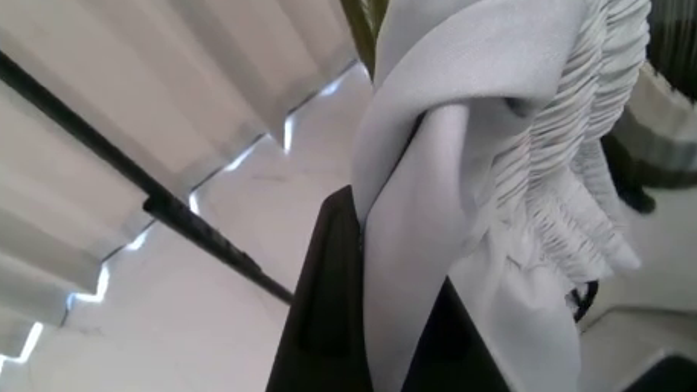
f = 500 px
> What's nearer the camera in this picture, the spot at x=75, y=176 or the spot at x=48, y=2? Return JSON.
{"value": "spot at x=48, y=2"}
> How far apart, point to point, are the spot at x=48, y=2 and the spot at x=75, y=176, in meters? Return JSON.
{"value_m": 0.49}
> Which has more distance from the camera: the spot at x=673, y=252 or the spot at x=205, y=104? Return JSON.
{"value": "spot at x=205, y=104"}
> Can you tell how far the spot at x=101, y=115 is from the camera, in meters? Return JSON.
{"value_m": 1.30}
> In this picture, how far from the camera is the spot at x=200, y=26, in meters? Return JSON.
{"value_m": 1.26}
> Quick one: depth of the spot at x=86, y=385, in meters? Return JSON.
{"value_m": 1.41}
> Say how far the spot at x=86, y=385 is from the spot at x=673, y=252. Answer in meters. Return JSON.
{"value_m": 1.59}
